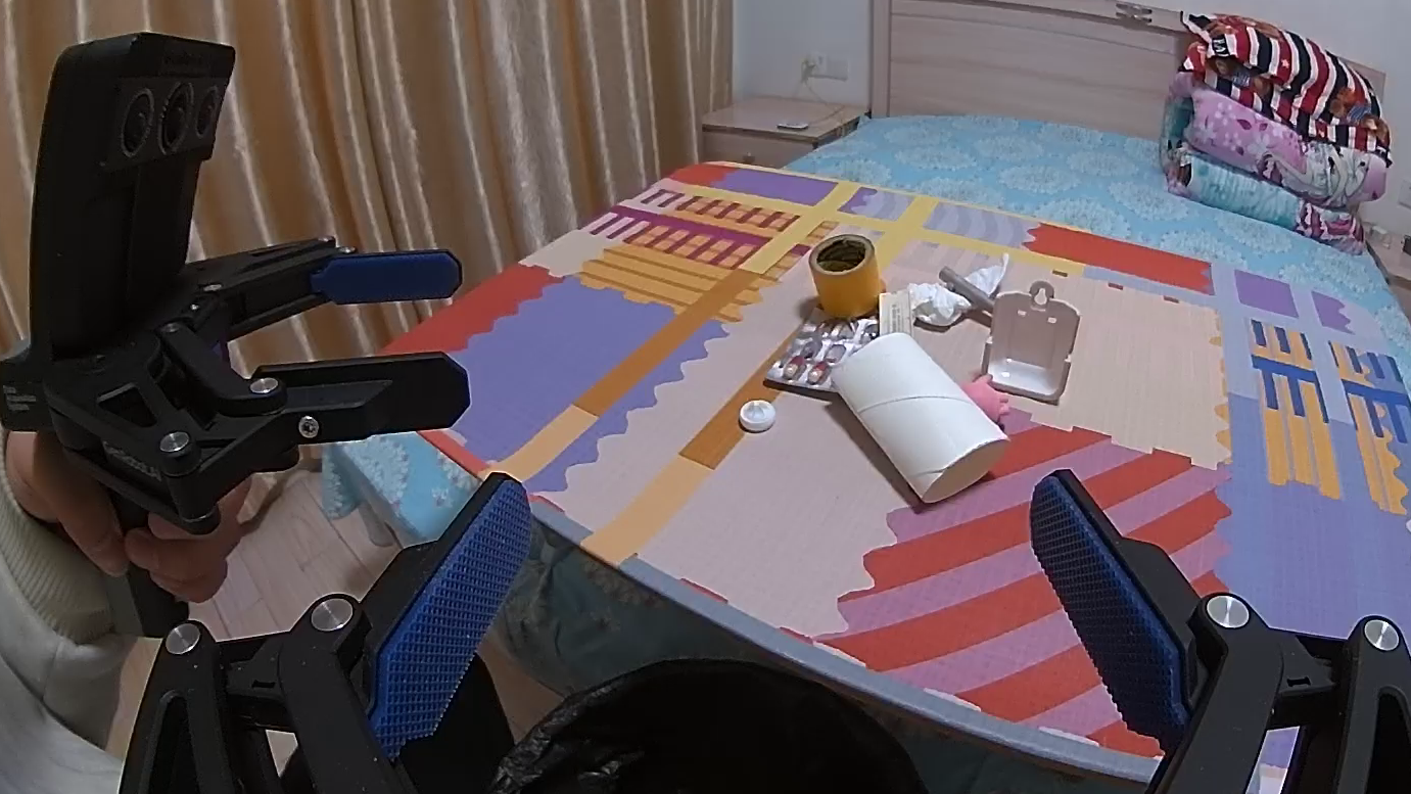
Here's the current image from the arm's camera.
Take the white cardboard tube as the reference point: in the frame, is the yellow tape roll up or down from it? up
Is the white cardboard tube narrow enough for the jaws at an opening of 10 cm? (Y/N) Y
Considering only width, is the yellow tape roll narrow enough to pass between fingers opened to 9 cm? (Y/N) Y
